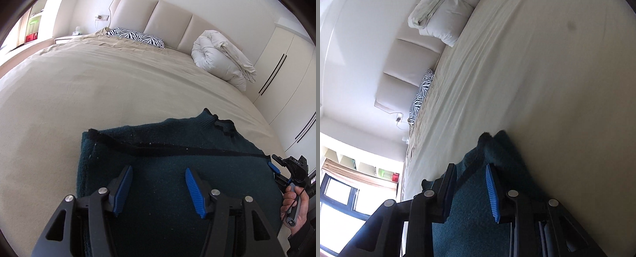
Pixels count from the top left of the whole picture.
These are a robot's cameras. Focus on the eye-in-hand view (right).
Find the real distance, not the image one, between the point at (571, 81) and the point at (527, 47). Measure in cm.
8.9cm.
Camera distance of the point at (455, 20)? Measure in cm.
66.2cm.
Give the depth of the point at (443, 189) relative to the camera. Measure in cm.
7.8cm.
